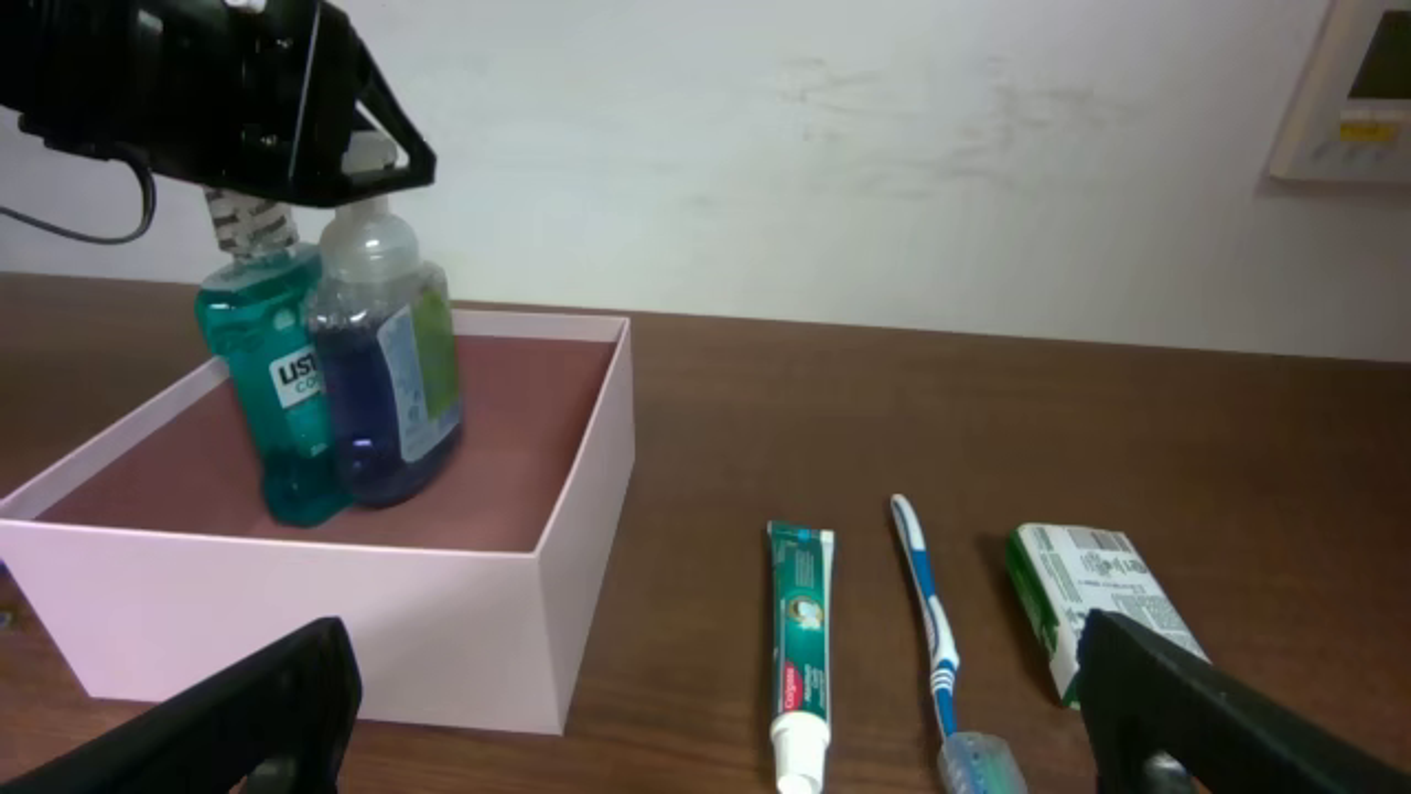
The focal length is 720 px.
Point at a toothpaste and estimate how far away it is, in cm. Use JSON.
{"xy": [801, 548], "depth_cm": 34.9}
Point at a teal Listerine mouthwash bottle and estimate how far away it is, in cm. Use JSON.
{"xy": [252, 294], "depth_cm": 31.4}
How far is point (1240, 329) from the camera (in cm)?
58.4
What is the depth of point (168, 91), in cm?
21.9
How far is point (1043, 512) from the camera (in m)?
0.40
